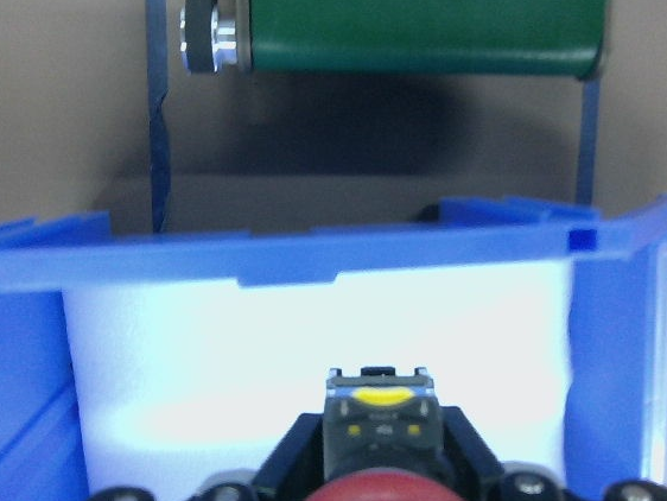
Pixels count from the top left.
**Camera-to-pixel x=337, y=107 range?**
roughly 294 millimeters

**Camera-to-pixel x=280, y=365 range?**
roughly 287 millimeters

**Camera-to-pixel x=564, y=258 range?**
roughly 174 millimeters

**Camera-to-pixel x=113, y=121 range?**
roughly 285 millimeters

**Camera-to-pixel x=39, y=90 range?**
roughly 280 millimeters

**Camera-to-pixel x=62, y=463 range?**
roughly 261 millimeters

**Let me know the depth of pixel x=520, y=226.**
roughly 173 millimeters

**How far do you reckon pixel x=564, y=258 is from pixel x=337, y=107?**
roughly 160 millimeters

